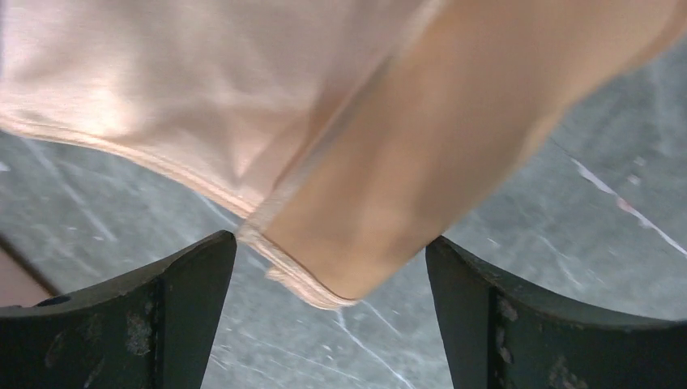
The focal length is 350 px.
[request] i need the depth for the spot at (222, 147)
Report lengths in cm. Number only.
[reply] 14.6
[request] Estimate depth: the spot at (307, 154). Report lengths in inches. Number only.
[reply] 5.5
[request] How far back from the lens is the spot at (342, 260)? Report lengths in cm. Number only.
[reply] 15.8
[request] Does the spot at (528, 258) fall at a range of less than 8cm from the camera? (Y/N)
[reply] N
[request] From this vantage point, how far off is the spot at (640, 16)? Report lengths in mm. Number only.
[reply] 97
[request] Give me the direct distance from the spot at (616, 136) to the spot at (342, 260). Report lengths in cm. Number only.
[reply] 11.7
